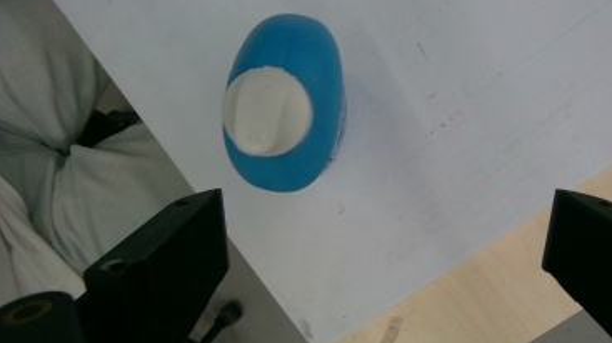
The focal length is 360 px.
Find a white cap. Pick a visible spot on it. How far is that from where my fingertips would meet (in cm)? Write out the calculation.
Where the fingertips would meet: at (379, 212), depth ≈ 11.2 cm
White cap: at (267, 107), depth ≈ 12.3 cm
Forward = object depth − fingertip depth = 12.3 − 11.2 = 1.1 cm
Right of the fingertips ≈ -3.7 cm
Down from the fingertips ≈ -3.5 cm
Distance = √(forward² + right² + down²) = √(1.1² + (-3.7)² + (-3.5)²) = 5.2 cm
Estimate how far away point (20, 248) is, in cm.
40.6
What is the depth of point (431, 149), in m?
0.321
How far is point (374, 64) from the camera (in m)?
0.311
